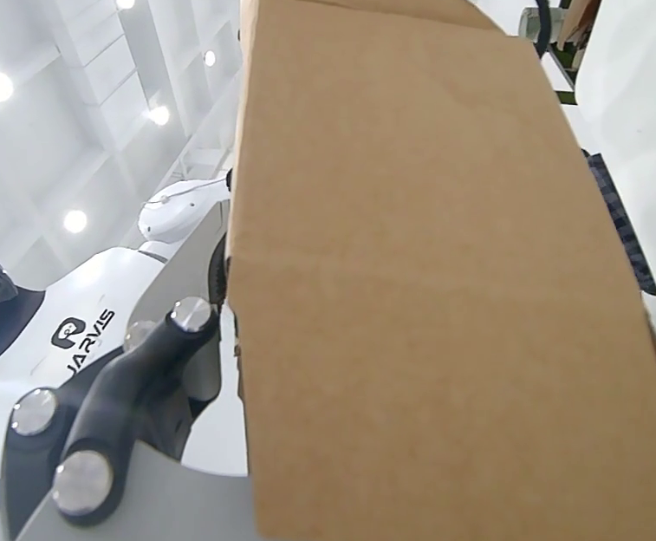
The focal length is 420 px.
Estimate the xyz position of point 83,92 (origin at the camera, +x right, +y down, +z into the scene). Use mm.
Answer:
(-2371, -1709, 3491)

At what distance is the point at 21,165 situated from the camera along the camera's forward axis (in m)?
3.175

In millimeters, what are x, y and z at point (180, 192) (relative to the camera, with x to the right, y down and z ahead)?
(-212, -112, 568)

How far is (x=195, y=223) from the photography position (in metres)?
0.560

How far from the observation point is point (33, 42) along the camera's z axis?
299.6 cm

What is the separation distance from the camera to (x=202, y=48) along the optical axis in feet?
15.402

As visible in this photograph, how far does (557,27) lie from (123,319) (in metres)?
0.990

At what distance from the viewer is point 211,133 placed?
526.6cm

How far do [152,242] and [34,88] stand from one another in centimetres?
381.4

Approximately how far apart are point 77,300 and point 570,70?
99.5 centimetres

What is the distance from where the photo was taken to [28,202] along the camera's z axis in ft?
10.682

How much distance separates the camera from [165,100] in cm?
430.7

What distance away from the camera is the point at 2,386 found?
36.9cm

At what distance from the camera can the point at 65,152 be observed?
356.2 cm

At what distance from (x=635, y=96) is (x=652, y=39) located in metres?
0.054

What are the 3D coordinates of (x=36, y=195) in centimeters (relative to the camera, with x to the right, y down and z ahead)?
(-267.9, -65.5, 338.6)

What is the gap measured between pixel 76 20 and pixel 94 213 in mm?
1894
